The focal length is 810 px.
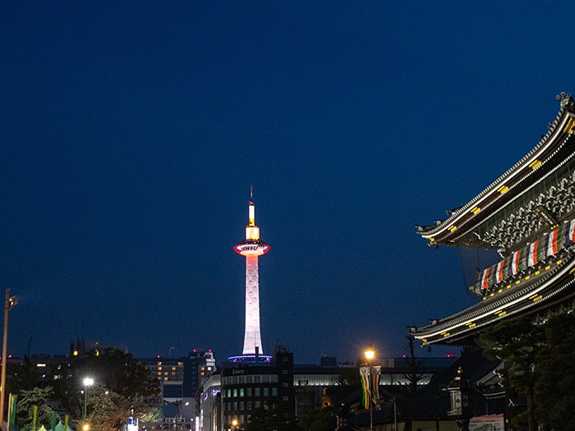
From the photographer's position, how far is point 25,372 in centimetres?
7828

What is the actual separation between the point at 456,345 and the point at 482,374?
3486mm

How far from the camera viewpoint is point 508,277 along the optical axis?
153 ft

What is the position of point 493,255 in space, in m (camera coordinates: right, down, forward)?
(13.56, 2.63, 54.19)

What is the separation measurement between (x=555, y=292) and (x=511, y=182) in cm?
728

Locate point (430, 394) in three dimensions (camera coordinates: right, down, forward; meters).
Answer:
(9.95, 12.44, 57.35)

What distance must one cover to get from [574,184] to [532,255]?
6238 millimetres

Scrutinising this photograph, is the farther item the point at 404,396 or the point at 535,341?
the point at 404,396

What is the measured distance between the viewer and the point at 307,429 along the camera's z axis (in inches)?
2280

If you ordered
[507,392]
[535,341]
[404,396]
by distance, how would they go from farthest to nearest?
1. [404,396]
2. [507,392]
3. [535,341]

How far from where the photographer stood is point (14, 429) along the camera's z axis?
56.0 metres

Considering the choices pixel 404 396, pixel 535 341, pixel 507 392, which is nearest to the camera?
pixel 535 341

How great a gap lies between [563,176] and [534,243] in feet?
20.5

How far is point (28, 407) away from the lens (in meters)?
66.5

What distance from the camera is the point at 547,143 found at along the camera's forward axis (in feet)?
119

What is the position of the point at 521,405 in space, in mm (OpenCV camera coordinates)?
(10700, 8721, 37940)

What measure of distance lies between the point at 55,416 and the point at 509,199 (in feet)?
151

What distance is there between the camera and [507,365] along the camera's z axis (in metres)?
41.4

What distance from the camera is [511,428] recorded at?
1380 inches

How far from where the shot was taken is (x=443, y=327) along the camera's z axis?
50637mm

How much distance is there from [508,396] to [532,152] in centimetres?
1263

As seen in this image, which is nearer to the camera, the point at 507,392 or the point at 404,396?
the point at 507,392
